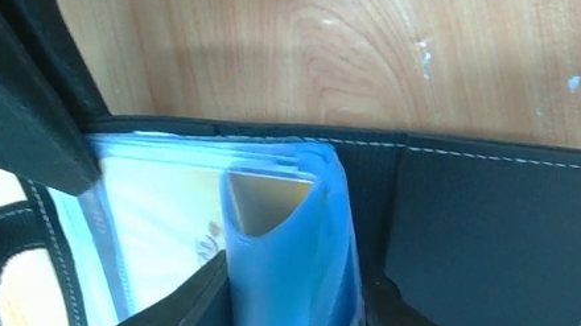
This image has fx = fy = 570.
Prompt: How far the fingers are from the gold-yellow credit card? No need to be exact.
Response: 1 inch

